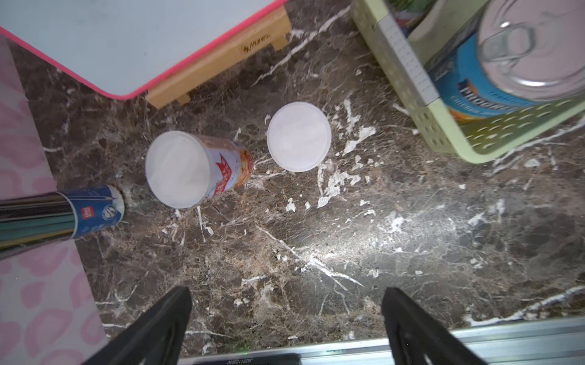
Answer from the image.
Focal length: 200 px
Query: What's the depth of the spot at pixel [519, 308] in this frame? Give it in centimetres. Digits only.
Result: 25.4
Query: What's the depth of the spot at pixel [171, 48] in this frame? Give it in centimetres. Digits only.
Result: 22.7
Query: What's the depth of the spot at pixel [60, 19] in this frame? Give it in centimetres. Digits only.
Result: 18.2
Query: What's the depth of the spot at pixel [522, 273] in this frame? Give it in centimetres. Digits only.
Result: 24.9
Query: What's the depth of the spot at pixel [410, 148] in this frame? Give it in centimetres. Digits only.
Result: 25.6
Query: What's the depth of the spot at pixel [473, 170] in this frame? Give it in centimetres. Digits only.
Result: 24.6
